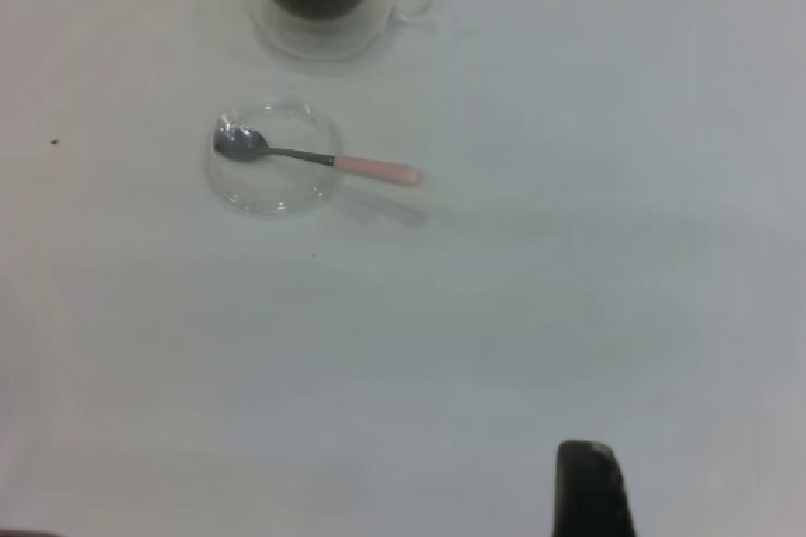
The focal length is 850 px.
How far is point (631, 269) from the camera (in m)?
0.514
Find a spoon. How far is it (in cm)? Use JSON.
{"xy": [240, 143], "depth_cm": 53.6}
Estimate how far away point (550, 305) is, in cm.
50.0
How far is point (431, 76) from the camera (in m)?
0.571
